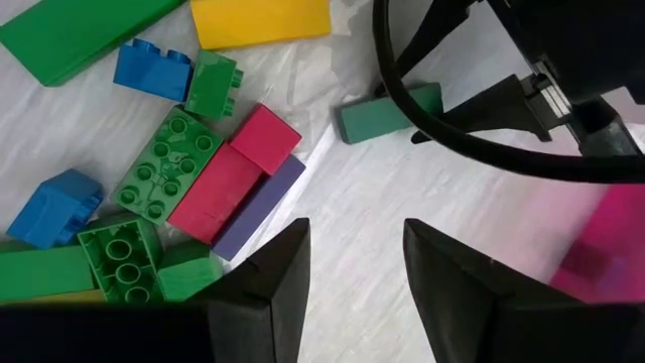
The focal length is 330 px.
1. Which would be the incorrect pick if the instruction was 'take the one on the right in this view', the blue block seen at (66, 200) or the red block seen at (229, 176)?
the blue block
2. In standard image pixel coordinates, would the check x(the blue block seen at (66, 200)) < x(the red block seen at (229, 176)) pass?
yes
